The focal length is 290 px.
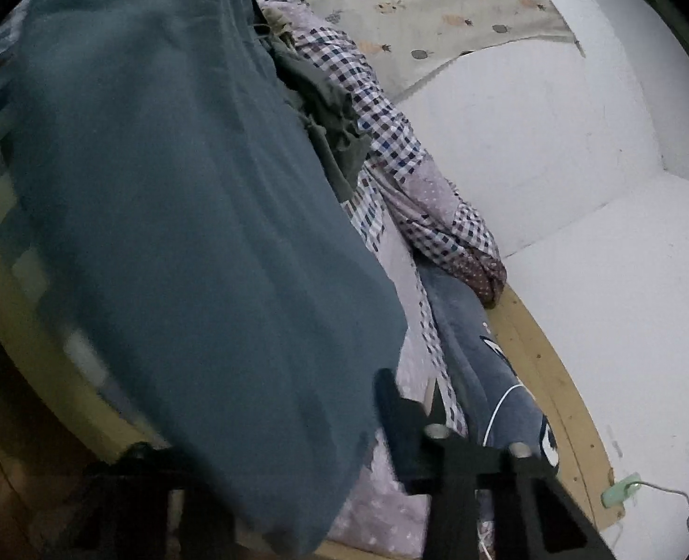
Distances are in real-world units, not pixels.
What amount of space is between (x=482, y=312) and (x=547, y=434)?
64.1 cm

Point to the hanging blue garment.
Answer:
(172, 210)

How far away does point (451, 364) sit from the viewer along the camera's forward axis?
65.9 centimetres

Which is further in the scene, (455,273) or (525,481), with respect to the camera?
(455,273)

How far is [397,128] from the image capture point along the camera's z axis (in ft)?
2.995

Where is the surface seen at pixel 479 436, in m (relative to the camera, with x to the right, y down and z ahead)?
(0.260, 0.288, 0.444)

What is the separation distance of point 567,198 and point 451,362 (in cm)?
147.1

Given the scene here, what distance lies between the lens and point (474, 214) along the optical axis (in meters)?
1.130

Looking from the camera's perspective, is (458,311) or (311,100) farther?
(458,311)

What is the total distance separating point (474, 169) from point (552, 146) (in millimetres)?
560

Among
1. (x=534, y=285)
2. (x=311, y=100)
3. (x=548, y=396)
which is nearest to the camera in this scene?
(x=311, y=100)

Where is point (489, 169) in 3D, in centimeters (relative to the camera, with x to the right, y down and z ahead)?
(78.2, -60.5, 133.7)

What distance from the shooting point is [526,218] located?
142.7 centimetres

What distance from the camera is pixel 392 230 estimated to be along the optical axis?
33.88 inches

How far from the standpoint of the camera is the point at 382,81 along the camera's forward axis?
3.908ft

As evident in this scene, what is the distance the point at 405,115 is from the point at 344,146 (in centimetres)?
107.4

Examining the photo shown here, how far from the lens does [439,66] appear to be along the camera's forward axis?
1118mm

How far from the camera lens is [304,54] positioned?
75.4cm
